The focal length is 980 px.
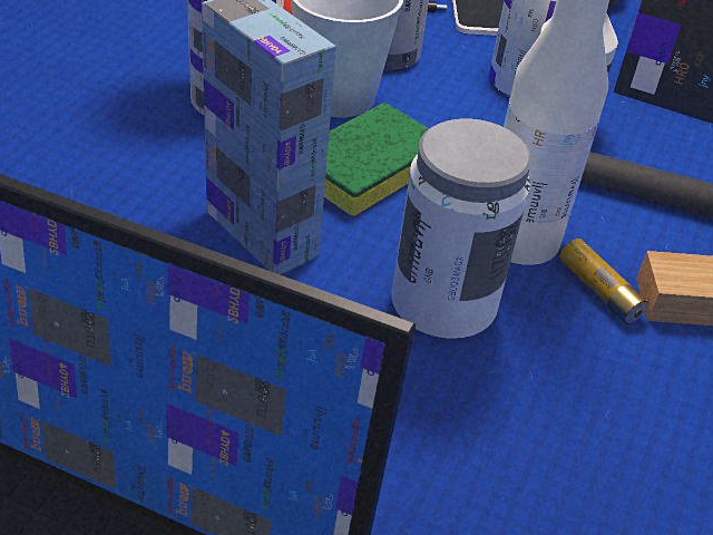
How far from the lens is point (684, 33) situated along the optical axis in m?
0.834

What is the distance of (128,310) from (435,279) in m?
0.233

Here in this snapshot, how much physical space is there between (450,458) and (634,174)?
12.01 inches

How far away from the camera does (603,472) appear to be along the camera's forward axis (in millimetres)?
588

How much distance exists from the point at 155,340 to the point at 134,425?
0.064 m

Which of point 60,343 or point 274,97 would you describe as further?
point 274,97

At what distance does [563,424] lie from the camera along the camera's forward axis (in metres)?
0.611

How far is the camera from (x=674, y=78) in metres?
0.861

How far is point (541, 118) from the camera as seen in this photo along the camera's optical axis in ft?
2.076

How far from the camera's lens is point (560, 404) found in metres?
0.623

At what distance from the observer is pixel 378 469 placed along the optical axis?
0.432 meters

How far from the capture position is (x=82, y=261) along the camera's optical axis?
0.433 metres

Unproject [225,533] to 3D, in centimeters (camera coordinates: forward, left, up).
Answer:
(50.3, 6.7, -13.7)

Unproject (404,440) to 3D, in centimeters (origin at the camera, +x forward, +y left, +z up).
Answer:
(59.1, -2.9, -10.4)

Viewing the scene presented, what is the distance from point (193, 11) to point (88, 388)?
370 mm

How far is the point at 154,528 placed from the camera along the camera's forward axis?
51.9cm

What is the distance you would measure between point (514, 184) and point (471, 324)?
11.2 centimetres

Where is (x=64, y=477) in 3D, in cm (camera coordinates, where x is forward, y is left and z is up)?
(53.5, 16.1, -11.6)

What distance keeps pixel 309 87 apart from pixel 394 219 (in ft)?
0.575
